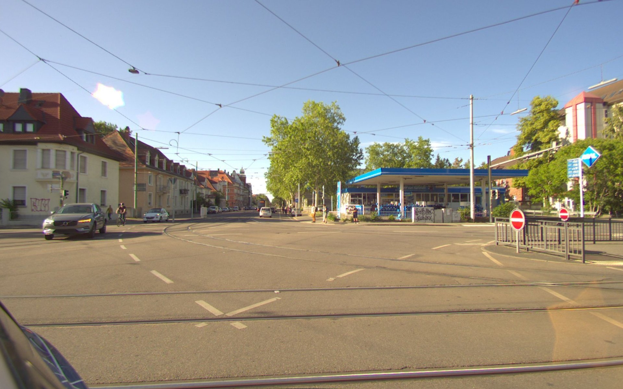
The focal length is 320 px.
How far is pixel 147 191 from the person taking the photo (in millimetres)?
50018

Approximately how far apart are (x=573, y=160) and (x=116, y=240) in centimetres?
4823

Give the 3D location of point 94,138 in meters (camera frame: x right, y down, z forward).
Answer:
(-23.99, -6.07, 36.63)

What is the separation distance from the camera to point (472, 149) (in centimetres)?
3115

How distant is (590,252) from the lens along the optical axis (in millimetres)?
9828

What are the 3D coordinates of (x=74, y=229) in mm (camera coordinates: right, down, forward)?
(-10860, 1662, 15131)

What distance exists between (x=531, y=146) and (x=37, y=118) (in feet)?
230

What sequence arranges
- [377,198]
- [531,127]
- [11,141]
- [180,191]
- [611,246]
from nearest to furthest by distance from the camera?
[611,246]
[11,141]
[377,198]
[531,127]
[180,191]

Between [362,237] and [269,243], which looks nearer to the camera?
[269,243]

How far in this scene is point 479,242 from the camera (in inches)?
521

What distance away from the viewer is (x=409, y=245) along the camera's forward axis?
12345mm

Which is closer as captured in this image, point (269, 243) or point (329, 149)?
point (269, 243)

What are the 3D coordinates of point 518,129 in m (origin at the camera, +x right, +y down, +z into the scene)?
(39.17, -11.61, 59.99)

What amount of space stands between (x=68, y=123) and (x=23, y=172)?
6729mm

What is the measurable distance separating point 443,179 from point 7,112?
1833 inches

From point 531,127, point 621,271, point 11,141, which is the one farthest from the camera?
point 531,127

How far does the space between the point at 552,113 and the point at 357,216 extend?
46.1 m

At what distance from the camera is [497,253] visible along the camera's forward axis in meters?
10.0

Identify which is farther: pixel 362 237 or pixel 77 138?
pixel 77 138

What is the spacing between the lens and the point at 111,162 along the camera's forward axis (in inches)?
1531

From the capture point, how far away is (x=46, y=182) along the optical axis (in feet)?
96.7

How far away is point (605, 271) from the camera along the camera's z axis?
24.3 feet

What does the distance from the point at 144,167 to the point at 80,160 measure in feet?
57.7
